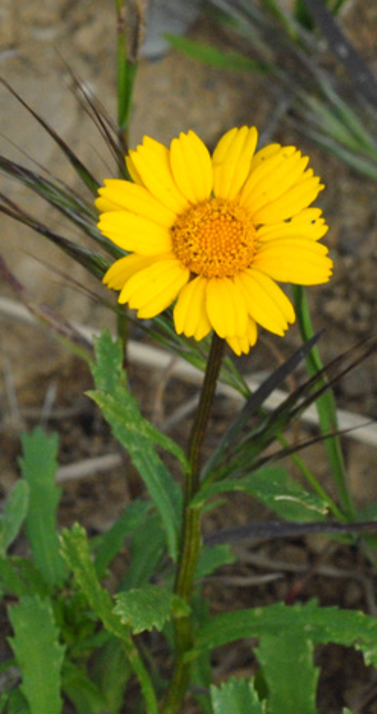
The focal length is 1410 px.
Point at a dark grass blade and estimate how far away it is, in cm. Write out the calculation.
Location: (259, 400)
Opposite edges: (204, 471), (318, 333)
Size in pixels = sqrt((318 - 204)^2 + (471 - 333)^2) = 179 px
True size ≈ 3.7 cm
Distance = focal length * true size / size in pixels = 1410 * 3.7 / 179 = 29.1 cm
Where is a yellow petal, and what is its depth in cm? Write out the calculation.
Location: (133, 201)
Opposite edges: (99, 189), (174, 217)
Size in pixels = sqrt((174 - 99)^2 + (217 - 189)^2) = 80 px
True size ≈ 1.5 cm
Distance = focal length * true size / size in pixels = 1410 * 1.5 / 80 = 26.4 cm
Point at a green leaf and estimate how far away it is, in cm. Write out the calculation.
Location: (137, 436)
Opposite edges: (96, 341), (175, 556)
Size in pixels = sqrt((175 - 96)^2 + (556 - 341)^2) = 229 px
True size ≈ 5.2 cm
Distance = focal length * true size / size in pixels = 1410 * 5.2 / 229 = 32.0 cm
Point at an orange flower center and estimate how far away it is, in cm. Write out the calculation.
Location: (215, 239)
Opposite edges: (172, 231), (254, 245)
Size in pixels = sqrt((254 - 172)^2 + (245 - 231)^2) = 83 px
True size ≈ 1.6 cm
Distance = focal length * true size / size in pixels = 1410 * 1.6 / 83 = 27.2 cm
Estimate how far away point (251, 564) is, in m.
0.41
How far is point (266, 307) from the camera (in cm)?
25.6
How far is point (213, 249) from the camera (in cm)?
26.1
